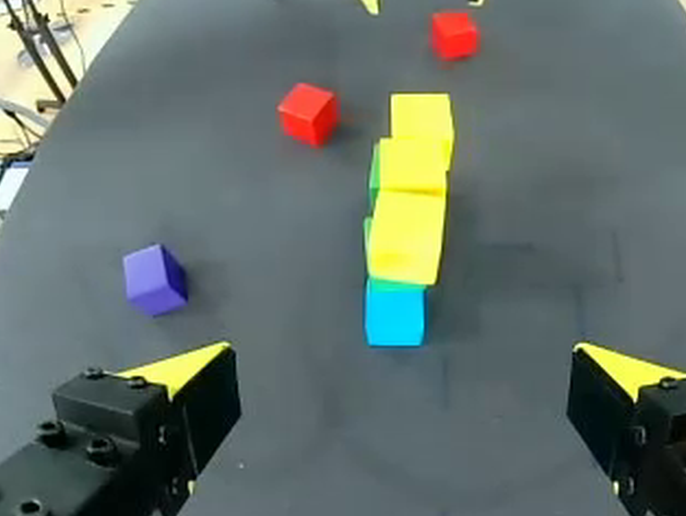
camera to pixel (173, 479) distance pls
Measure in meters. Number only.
0.077
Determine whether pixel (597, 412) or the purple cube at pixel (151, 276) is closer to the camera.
pixel (597, 412)
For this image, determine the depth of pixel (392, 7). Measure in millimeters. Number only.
407
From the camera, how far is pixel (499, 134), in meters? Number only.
0.321
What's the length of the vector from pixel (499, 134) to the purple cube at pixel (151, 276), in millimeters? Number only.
260
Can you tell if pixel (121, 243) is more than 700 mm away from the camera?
No.
